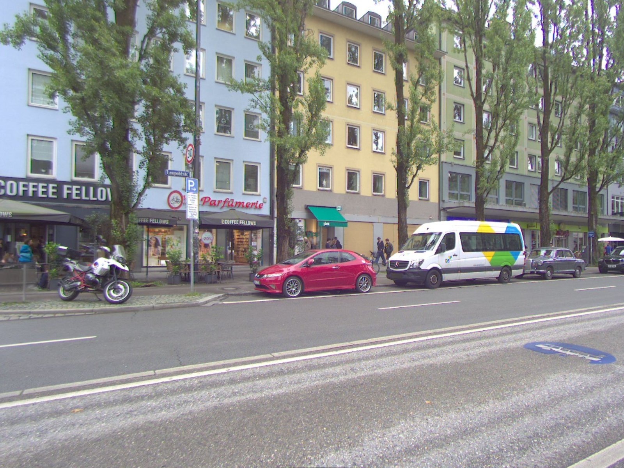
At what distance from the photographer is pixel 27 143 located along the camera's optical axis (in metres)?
17.9

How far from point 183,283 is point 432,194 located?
22202 mm

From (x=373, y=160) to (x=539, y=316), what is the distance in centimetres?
2139

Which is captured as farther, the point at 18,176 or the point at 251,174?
the point at 251,174

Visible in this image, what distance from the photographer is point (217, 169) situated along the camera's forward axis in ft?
72.9

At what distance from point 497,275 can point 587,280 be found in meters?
3.59

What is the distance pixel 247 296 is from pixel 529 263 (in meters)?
14.4

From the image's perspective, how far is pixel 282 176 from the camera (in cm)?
1736

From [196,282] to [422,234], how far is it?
9431mm

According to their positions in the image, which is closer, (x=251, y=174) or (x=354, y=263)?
(x=354, y=263)

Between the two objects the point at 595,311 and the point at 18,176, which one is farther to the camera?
the point at 18,176

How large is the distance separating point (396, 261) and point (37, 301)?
36.3 feet

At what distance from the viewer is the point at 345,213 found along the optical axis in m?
26.0

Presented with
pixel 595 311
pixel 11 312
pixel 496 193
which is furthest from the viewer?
pixel 496 193

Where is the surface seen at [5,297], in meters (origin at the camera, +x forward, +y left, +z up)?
(10.14, 7.93, -1.58)

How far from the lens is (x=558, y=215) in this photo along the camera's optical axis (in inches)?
1492

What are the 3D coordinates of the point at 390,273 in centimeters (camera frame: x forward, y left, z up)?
(1466, -302, -145)

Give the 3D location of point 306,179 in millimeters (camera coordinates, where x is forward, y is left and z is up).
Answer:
(24760, 327, 3339)

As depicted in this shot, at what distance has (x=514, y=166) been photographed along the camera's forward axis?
35.3 metres

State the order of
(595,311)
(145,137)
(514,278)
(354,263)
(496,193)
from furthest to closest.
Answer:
(496,193), (514,278), (145,137), (354,263), (595,311)

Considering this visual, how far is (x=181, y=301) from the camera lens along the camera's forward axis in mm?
9843

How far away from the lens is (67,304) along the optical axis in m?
9.03

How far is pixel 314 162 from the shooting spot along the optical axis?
82.1 feet
